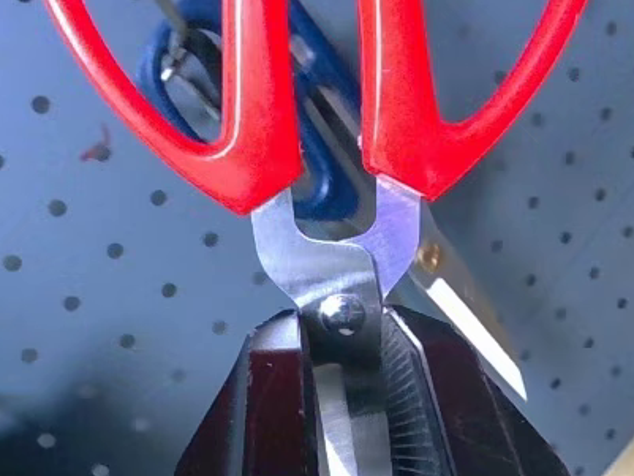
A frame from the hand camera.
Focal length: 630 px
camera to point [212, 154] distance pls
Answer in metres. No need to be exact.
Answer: It's roughly 0.09 m from the lens.
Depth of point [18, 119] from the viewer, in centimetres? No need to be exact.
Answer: It's roughly 21 cm from the lens.
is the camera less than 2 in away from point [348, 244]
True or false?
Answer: False.
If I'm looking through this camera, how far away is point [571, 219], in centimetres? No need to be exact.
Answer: It's about 29 cm away.
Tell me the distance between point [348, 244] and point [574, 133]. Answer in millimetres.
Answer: I'd say 213 mm.
